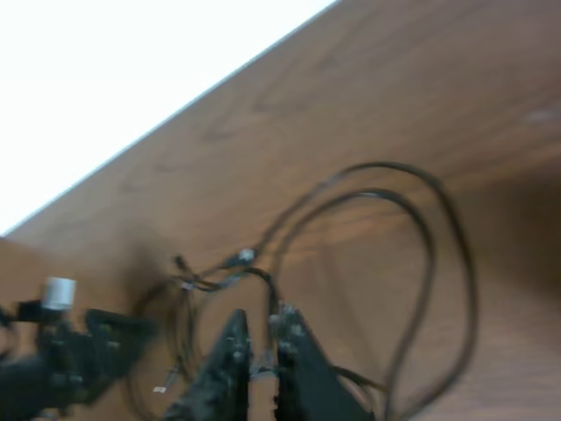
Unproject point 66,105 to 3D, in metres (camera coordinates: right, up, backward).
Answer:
(-0.359, 0.175, -0.608)

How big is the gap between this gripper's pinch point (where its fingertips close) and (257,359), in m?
0.294

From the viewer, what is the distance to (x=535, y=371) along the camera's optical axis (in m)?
0.255

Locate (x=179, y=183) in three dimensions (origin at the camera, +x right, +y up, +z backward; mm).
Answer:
(-153, 41, -564)

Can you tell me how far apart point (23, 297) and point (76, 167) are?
271 millimetres

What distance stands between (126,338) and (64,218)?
0.466 meters

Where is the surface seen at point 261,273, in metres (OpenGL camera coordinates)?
(-0.021, -0.067, -0.409)

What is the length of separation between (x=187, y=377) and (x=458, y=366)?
0.884 feet

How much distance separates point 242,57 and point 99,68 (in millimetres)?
219

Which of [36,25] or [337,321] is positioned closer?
[337,321]

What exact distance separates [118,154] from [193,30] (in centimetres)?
30.2

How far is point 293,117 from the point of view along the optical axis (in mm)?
483

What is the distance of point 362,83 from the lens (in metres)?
0.443

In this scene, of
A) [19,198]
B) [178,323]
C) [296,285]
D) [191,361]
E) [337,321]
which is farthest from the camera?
[19,198]

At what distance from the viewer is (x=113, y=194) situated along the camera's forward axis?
662 mm

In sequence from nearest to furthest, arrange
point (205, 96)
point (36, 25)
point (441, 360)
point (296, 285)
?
point (441, 360), point (296, 285), point (36, 25), point (205, 96)

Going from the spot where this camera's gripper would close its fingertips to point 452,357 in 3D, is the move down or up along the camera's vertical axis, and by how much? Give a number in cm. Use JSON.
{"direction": "down", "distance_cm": 7.2}

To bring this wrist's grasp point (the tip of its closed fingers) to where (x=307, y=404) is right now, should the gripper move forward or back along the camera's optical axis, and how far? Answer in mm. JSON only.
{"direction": "back", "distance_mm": 34}

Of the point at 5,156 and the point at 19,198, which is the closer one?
the point at 5,156

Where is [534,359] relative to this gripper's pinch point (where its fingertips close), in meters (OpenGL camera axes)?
(0.172, -0.063, -0.163)

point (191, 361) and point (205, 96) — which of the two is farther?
point (205, 96)

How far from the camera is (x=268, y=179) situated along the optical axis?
0.462 metres

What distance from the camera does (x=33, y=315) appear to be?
0.375m

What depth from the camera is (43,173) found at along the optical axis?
0.731m

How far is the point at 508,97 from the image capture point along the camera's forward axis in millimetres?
341

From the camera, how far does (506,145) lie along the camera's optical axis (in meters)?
0.325

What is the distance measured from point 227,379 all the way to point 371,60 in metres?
0.452
